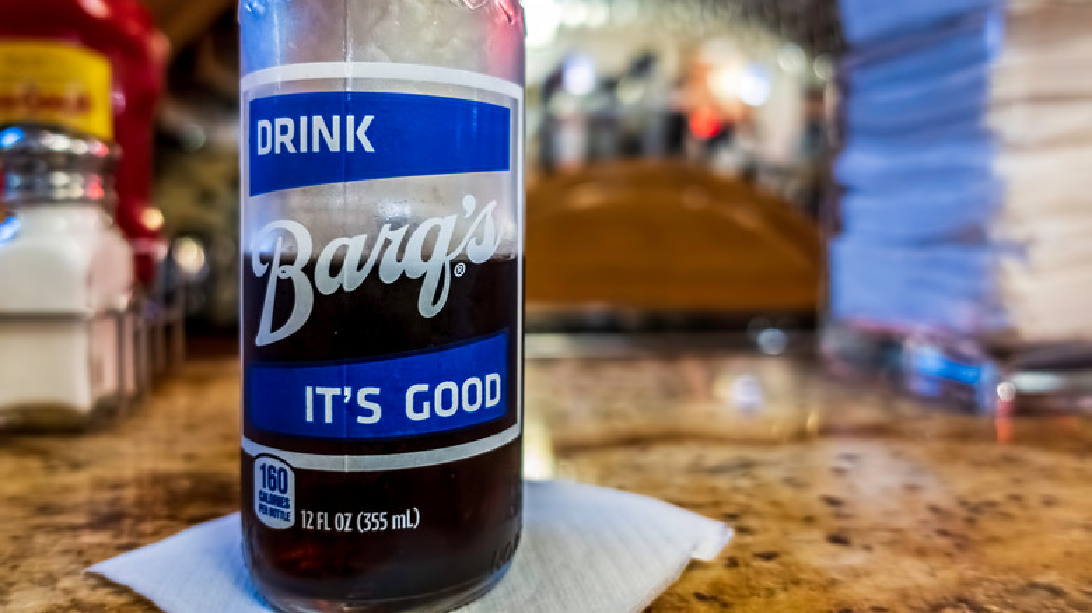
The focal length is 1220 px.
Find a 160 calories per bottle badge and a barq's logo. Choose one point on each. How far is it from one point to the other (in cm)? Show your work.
160 calories per bottle badge: at (273, 493), depth ≈ 26.4 cm
Barq's logo: at (366, 262), depth ≈ 25.7 cm
Difference across the image ≈ 5.4 cm
Depth difference = 26.4 - 25.7 = 0.7 cm
Straight-line distance = √(difference across the image² + depth difference²) = √(5.4² + 0.7²) = 5.4 cm
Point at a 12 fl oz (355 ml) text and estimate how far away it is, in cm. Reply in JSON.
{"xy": [360, 521], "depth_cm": 25.7}
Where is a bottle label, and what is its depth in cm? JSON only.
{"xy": [381, 265], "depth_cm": 25.7}
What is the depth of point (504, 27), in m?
0.272
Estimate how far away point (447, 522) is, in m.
0.263
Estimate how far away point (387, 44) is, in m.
0.254
